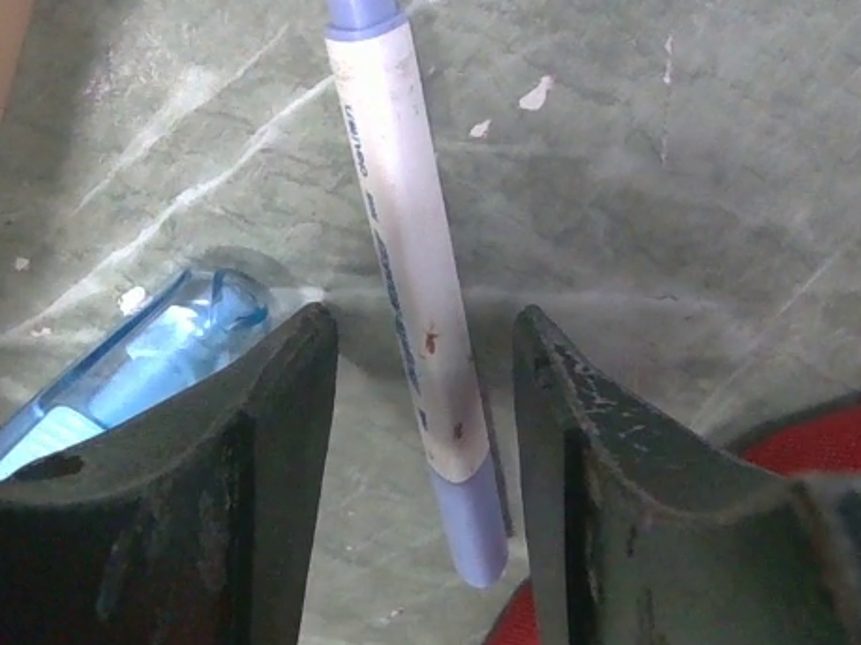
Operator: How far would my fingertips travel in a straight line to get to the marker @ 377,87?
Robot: 4.7 cm
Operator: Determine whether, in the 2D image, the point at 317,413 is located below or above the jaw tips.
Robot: below
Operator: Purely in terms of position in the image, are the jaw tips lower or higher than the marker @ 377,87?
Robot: lower
